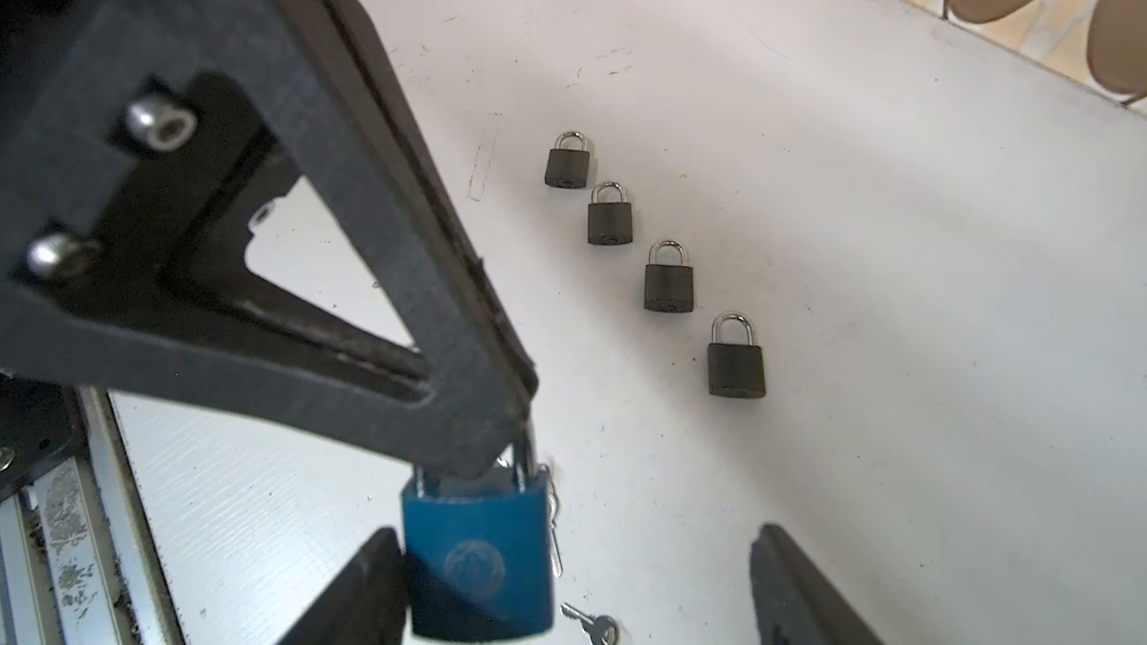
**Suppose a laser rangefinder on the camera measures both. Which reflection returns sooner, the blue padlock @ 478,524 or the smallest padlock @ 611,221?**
The blue padlock

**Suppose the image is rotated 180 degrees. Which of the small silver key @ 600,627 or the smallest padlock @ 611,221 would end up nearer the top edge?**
The small silver key

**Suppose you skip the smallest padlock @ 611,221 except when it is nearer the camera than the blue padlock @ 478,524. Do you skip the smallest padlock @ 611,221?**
Yes

